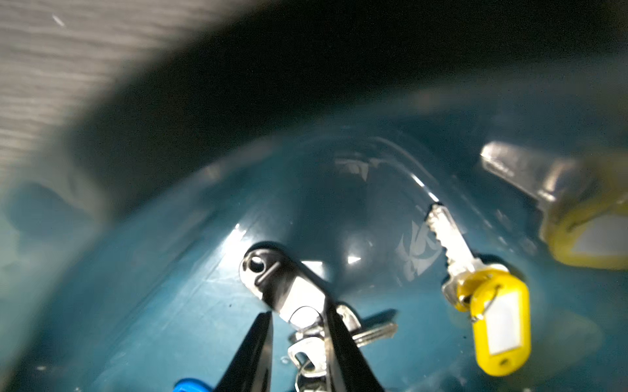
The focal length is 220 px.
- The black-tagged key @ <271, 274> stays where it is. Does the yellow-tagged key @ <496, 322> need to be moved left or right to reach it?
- left
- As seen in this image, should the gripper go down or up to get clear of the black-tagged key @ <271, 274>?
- down
